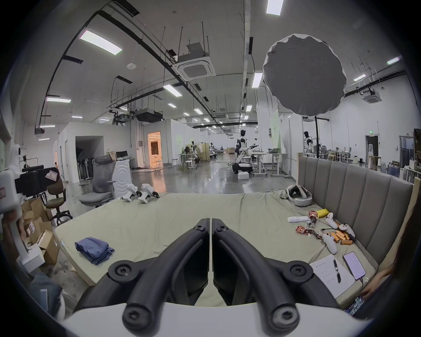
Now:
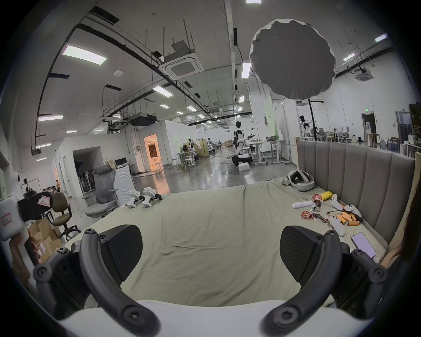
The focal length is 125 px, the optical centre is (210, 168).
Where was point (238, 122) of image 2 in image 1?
[242, 131]
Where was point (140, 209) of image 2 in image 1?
[135, 204]
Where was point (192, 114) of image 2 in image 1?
[198, 116]
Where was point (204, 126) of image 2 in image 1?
[208, 131]
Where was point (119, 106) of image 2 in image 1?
[127, 98]
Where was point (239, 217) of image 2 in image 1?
[234, 225]
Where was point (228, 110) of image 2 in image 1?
[234, 118]
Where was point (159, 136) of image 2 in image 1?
[163, 134]
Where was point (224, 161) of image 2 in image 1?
[224, 168]
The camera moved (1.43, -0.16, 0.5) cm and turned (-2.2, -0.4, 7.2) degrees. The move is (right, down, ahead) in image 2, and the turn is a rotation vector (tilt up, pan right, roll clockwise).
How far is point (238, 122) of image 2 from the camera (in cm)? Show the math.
Same point in image 1: (242, 131)
Lens distortion: small
Without the rotation = (242, 131) rotated by (2.2, 0.4, -7.2) degrees = (238, 122)
Disparity in x = 238 - 238 = 0 px, too small to triangulate
Depth by eye ≈ 418.0 cm
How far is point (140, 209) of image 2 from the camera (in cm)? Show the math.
Same point in image 1: (135, 204)
Lens distortion: too large to triangulate
Depth by eye ≈ 102.3 cm
